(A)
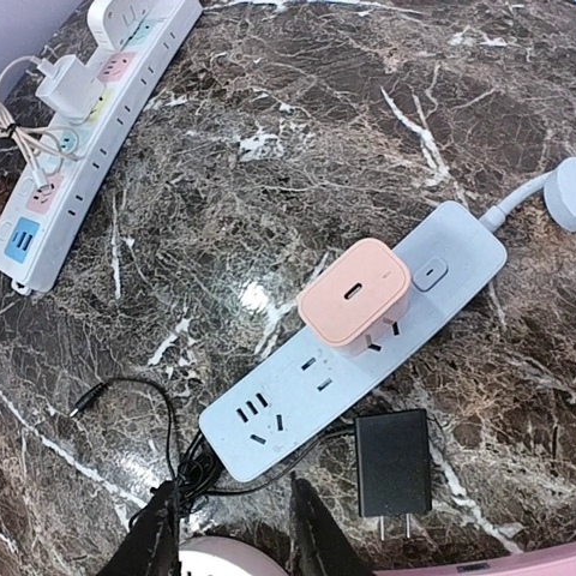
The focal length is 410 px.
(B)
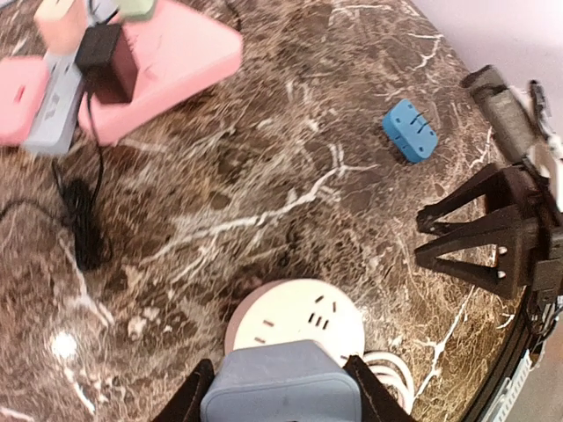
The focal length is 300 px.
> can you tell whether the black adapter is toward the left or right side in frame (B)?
left
